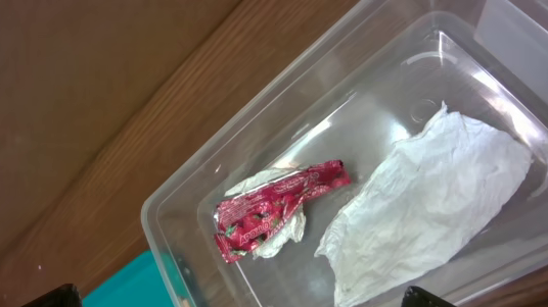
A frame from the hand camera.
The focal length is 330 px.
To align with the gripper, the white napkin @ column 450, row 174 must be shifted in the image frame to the left.
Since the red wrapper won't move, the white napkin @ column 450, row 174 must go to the left in the image to meet it.
